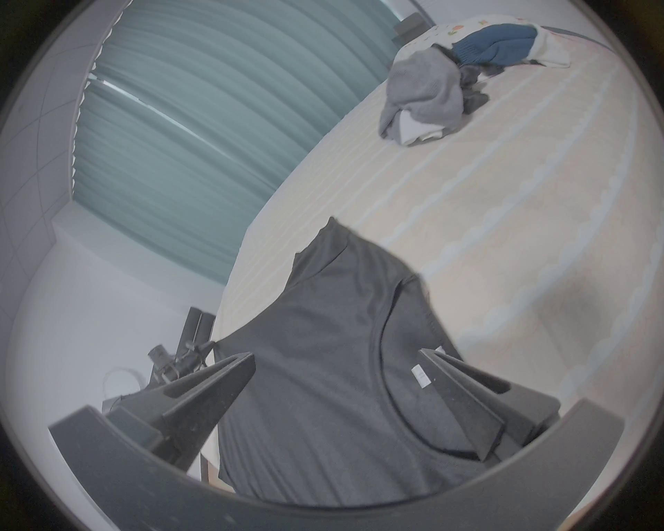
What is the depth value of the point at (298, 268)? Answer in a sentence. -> The z-distance from the camera to the point at (298, 268) is 34.5 centimetres.
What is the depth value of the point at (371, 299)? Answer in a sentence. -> The z-distance from the camera to the point at (371, 299) is 20.3 centimetres.
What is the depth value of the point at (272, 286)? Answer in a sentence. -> The z-distance from the camera to the point at (272, 286) is 44.6 centimetres.
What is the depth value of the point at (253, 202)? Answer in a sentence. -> The z-distance from the camera to the point at (253, 202) is 153.1 centimetres.
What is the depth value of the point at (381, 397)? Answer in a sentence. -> The z-distance from the camera to the point at (381, 397) is 14.1 centimetres.
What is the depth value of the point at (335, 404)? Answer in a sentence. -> The z-distance from the camera to the point at (335, 404) is 17.0 centimetres.
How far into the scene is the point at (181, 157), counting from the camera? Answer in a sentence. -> Looking through the camera, the point at (181, 157) is about 110.3 centimetres away.
